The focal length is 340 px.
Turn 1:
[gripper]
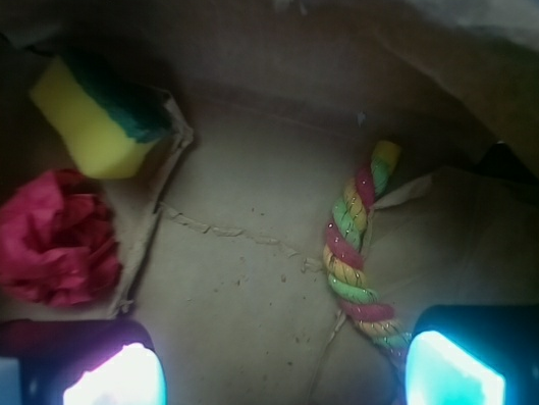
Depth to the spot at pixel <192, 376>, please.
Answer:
16.2 cm
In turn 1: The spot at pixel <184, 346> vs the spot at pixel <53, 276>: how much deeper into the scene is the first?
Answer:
3.3 cm
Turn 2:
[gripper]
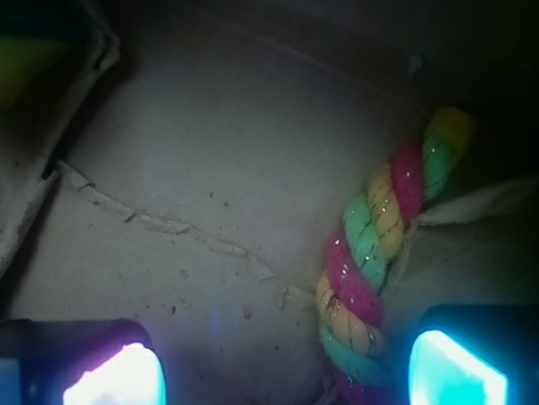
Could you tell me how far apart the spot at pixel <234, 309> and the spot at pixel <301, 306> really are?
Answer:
2.1 cm
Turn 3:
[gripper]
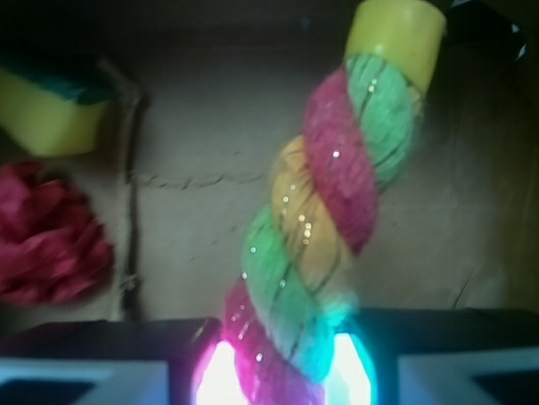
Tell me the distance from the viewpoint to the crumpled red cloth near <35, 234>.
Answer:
12.8 cm
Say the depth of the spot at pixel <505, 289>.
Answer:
16.5 cm
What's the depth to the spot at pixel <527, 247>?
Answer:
16.4 cm
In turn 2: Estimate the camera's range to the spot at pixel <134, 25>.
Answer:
10.6 cm
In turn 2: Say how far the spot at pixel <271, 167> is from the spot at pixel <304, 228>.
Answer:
2.2 cm
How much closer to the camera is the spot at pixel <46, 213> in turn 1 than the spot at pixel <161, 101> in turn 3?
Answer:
3.3 cm
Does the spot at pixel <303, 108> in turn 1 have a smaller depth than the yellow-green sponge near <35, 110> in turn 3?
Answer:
no
